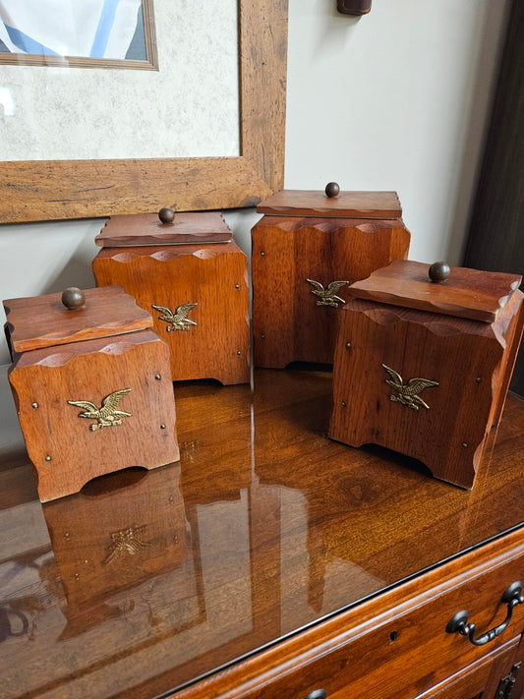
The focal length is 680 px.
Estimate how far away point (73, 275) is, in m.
0.85
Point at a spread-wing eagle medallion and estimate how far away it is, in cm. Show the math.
Location: (104, 411)
Endpoints: (79, 413), (130, 413)
Size in the image = 130 - 79 = 51 px
Real size ≈ 4.5 cm
Depth = focal length × real size / size in the image = 680 × 4.5 / 51 = 60.0 cm
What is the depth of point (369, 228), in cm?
73.8
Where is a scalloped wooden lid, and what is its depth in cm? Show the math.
Location: (72, 322)
Endpoints: (7, 324), (145, 311)
Size in the image = √((145 - 7)² + (324 - 311)²) = 139 px
Real size ≈ 12.3 cm
Depth = focal length × real size / size in the image = 680 × 12.3 / 139 = 60.2 cm
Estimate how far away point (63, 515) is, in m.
0.59
